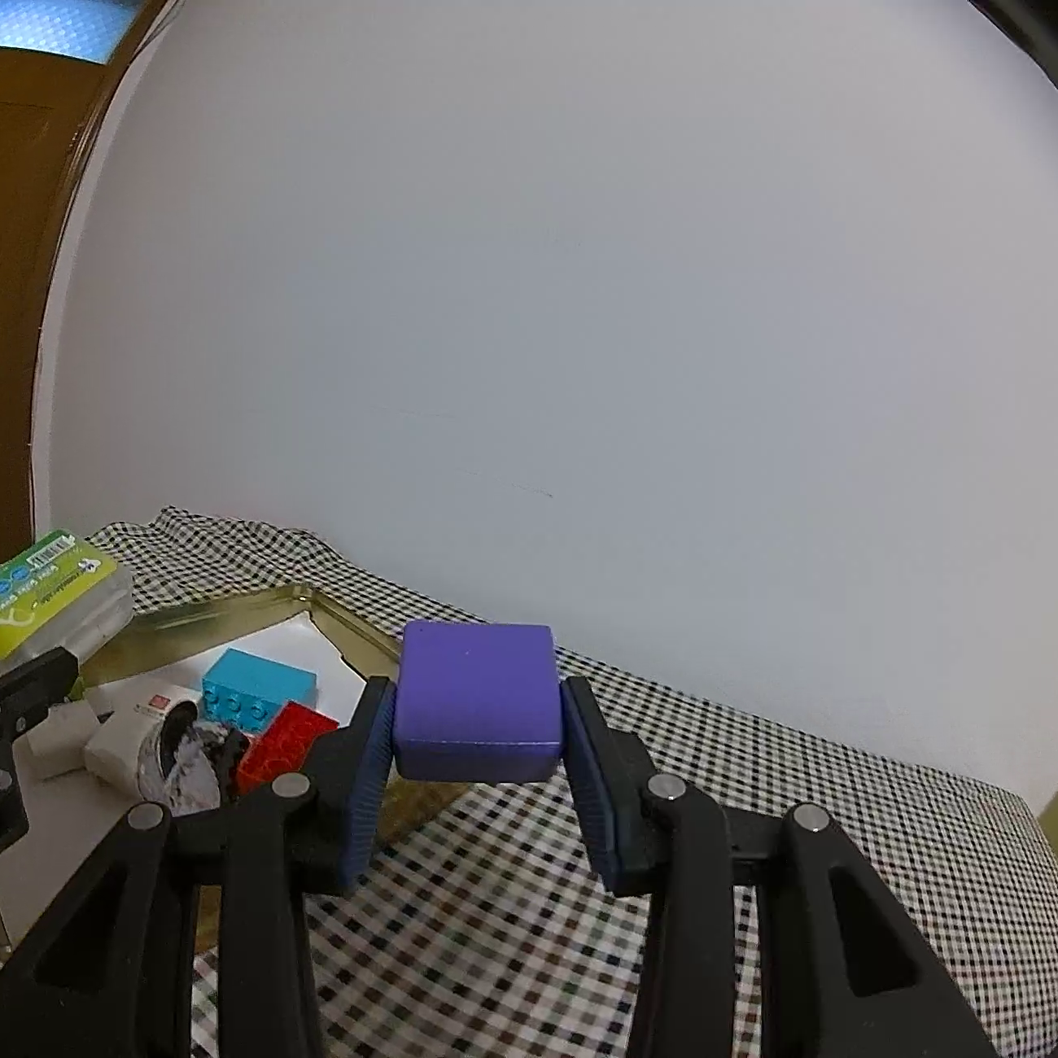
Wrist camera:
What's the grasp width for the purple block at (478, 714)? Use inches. 1.5 inches
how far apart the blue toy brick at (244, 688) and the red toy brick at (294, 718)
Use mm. 47 millimeters
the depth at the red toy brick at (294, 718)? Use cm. 23.5 centimeters
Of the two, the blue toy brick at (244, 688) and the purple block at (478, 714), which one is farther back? the blue toy brick
